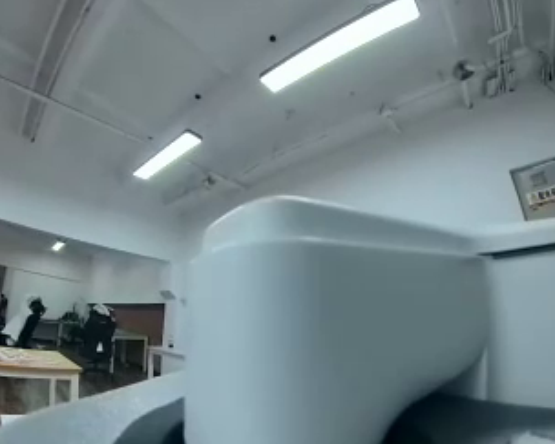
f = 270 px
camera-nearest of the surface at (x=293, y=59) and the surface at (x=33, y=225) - The surface at (x=293, y=59).
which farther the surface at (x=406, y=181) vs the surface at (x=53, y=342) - The surface at (x=53, y=342).
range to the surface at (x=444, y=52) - 1.99 m.
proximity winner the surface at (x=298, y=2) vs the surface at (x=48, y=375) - The surface at (x=48, y=375).
